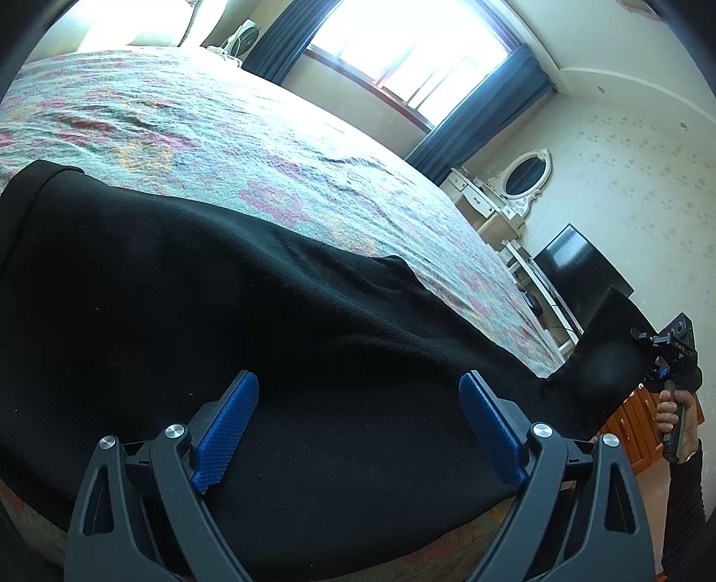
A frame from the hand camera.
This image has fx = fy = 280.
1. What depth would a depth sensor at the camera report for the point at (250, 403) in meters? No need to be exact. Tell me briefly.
Depth: 0.10 metres.
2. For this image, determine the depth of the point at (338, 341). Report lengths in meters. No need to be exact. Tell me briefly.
About 0.15 metres.
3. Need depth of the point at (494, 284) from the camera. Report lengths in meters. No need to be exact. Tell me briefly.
It's roughly 0.67 metres from the lens.
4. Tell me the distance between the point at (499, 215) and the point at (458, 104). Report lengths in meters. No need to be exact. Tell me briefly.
Straight line: 1.52 metres.
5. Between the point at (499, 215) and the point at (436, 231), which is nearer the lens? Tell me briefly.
The point at (436, 231) is closer.
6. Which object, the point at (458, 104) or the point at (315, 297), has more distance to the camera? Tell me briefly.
That would be the point at (458, 104).
